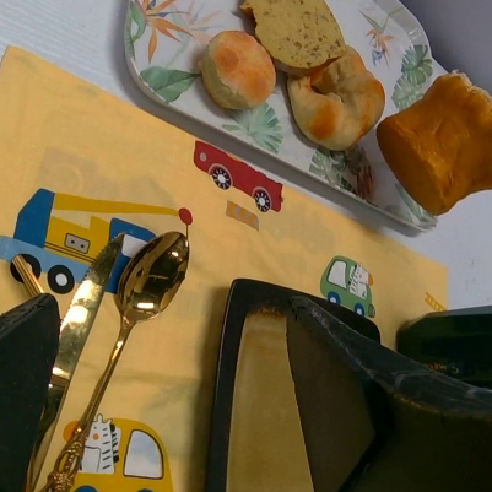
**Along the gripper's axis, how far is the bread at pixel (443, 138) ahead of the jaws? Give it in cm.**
28.5 cm.

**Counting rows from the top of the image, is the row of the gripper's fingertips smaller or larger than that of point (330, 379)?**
Smaller.

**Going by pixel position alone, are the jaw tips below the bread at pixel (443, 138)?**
Yes.

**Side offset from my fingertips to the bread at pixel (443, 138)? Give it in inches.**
9.5 in right.

